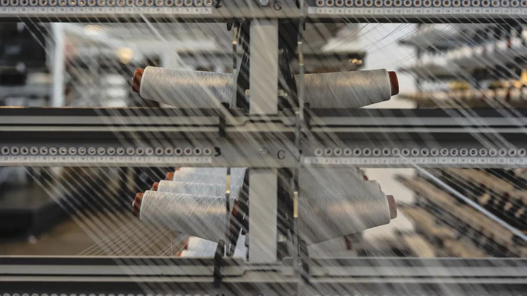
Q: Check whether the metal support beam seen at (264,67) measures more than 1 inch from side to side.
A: Yes
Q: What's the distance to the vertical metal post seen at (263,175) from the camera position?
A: The estimated depth of the vertical metal post seen at (263,175) from the camera is 42.5 inches.
